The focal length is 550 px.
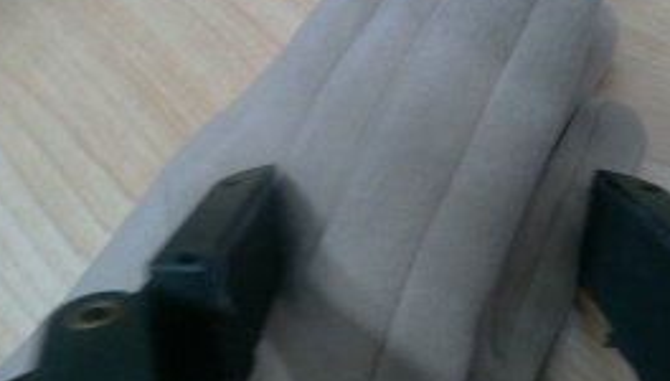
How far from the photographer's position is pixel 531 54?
85mm

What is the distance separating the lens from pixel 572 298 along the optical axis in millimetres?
92

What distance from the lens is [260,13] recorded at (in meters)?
0.17

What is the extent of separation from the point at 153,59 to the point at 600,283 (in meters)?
0.14

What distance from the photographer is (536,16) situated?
0.09m

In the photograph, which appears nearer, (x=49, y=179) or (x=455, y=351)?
(x=455, y=351)

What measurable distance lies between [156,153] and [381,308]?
0.10 meters

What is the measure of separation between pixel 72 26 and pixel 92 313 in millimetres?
151

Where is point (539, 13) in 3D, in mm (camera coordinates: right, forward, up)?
(33, 85, 28)

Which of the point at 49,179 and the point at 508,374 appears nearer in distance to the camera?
the point at 508,374

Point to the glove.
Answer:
(450, 110)

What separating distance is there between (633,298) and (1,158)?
17.2 cm

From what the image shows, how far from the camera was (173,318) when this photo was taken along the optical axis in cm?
6.9

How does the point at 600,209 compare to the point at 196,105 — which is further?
the point at 196,105

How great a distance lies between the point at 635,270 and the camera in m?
0.07

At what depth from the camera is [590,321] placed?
3.56 inches

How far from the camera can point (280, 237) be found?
93mm

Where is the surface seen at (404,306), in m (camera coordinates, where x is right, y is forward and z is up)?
(0.010, 0.079, -0.017)
